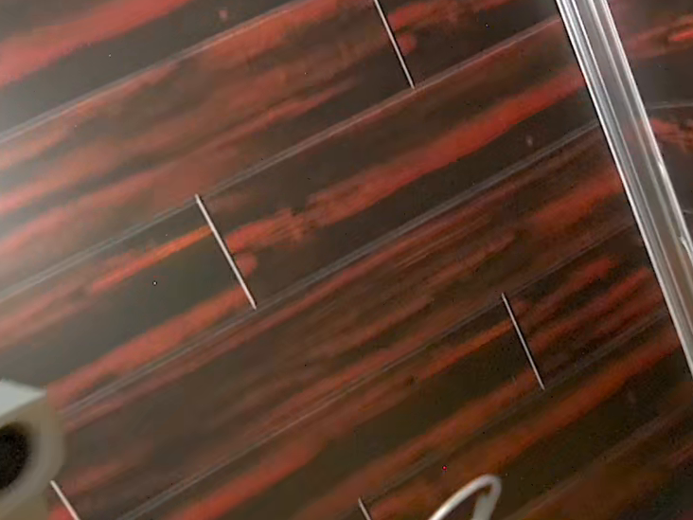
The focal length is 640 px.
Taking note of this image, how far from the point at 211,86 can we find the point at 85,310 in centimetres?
22.9

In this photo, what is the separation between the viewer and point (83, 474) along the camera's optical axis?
0.676 meters

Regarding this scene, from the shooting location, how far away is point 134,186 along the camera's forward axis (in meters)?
0.643

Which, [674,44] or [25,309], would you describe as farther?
[25,309]

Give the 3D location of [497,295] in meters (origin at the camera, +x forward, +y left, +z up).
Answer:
(0.684, -0.171, -0.036)

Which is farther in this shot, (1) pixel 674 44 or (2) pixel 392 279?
(2) pixel 392 279

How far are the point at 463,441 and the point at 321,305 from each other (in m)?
0.215

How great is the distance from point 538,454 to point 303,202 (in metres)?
0.376

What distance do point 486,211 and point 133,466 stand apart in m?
0.426

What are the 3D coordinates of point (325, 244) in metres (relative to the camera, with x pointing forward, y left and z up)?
(0.663, 0.015, 0.016)

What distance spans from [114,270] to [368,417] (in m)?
0.285

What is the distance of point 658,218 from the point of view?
0.655 meters

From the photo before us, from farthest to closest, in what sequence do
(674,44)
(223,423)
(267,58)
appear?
(223,423), (267,58), (674,44)

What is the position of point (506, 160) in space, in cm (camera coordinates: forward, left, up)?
(66.5, -17.7, 10.1)

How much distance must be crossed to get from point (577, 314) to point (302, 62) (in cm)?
39.3

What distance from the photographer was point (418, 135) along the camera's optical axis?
2.150ft

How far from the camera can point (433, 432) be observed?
699 millimetres

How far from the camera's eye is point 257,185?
0.651 m

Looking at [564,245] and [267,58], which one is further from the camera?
[564,245]

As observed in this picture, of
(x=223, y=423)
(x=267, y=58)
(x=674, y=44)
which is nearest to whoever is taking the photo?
(x=674, y=44)

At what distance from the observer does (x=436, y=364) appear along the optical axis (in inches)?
27.11

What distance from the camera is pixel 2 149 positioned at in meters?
0.632

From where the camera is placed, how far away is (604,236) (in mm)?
684
